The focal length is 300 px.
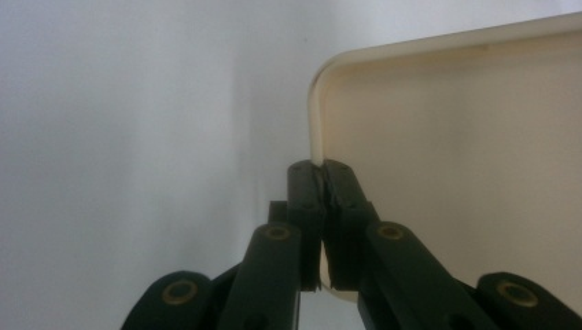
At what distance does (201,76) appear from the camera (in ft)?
0.470

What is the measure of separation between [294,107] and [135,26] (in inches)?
3.29

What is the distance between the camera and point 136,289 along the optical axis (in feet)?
0.400

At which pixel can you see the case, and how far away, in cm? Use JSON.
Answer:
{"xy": [445, 129], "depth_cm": 12.1}

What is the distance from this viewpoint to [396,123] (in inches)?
5.05

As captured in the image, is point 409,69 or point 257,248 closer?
point 257,248

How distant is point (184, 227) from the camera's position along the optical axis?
131mm

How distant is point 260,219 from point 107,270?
0.066m

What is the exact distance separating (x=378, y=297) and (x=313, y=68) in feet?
0.422

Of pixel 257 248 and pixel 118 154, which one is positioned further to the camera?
pixel 118 154

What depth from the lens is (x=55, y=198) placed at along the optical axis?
11.7cm

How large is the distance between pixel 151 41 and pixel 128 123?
40 mm

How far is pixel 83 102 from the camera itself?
12.5cm

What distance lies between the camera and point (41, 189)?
11.6 centimetres

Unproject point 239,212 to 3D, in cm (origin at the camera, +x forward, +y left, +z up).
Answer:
(14.0, 2.4, -2.2)

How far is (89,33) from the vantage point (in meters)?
0.130

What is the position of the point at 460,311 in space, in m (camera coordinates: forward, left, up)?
(0.050, -0.029, -0.025)
